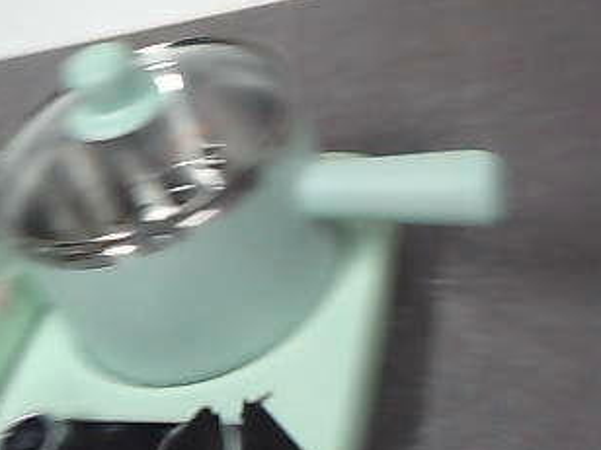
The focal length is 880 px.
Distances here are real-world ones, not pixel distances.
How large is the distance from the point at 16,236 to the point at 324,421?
154mm

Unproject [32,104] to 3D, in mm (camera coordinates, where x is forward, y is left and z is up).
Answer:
(803, 250, 113)

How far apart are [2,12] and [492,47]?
1.673 feet

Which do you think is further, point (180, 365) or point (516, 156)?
point (516, 156)

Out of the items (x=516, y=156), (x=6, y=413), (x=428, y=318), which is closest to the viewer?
(x=6, y=413)

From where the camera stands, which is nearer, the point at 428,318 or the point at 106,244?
the point at 106,244

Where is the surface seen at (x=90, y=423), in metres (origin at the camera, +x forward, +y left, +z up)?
(0.397, 0.096, -0.091)

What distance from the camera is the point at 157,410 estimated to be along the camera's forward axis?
1.296 feet

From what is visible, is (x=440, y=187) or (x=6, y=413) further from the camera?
(x=6, y=413)

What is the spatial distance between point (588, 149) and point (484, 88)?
10.0 centimetres

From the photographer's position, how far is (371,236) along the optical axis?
1.439 ft

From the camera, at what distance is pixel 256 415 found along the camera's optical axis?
119 millimetres

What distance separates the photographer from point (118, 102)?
385 millimetres

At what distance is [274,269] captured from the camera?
1.255 ft

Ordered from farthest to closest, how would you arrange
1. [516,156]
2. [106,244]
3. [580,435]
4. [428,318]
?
[516,156] → [428,318] → [580,435] → [106,244]

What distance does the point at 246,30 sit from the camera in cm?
77.9

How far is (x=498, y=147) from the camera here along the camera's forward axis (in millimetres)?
552

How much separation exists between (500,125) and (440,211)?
8.89 inches

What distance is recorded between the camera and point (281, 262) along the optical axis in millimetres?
384

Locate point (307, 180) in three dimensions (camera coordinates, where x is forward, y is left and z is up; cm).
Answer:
(38.2, -0.3, 1.9)

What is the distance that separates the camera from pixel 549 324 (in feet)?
1.438

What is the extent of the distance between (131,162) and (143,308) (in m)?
0.079

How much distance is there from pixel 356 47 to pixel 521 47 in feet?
0.434
